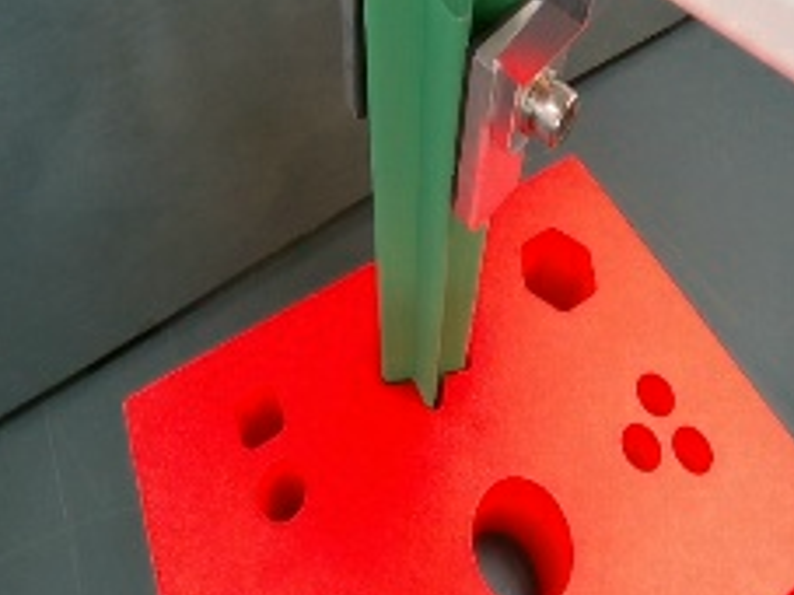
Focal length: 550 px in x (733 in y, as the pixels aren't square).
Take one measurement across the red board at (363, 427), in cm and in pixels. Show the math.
True size: about 25.6 cm
Edges: (131, 427), (781, 427)
Apparent size = 781 - 131 = 650 px
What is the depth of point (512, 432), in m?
0.21
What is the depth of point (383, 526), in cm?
19.6
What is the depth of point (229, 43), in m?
0.29
